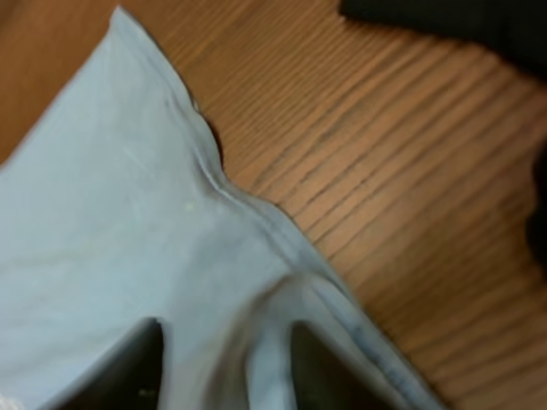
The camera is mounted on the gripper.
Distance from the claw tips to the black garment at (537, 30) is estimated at 18.3 centimeters.
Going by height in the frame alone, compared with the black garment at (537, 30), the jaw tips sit lower.
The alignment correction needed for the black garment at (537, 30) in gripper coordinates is 13.3 centimeters right and 7.4 centimeters up.
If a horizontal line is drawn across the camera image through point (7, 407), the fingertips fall above it.
